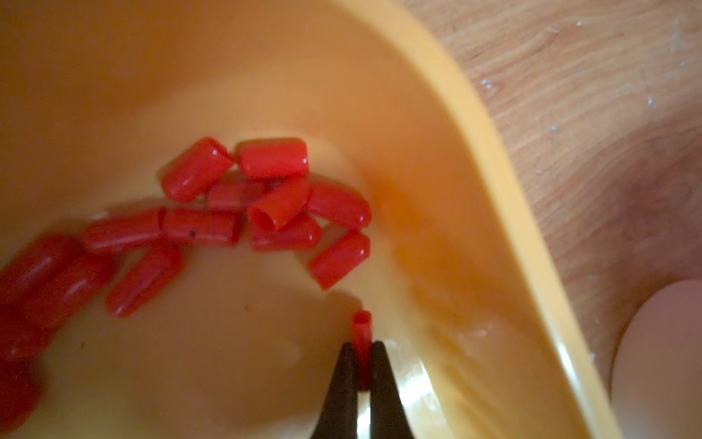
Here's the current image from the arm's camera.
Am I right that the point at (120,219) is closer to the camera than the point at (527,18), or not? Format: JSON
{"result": true}
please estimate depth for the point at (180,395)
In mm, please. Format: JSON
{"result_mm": 96}
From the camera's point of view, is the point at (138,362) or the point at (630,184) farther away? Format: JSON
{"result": "point at (630,184)"}
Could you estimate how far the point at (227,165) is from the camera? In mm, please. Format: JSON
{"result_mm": 89}
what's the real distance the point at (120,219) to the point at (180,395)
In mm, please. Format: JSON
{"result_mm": 60}
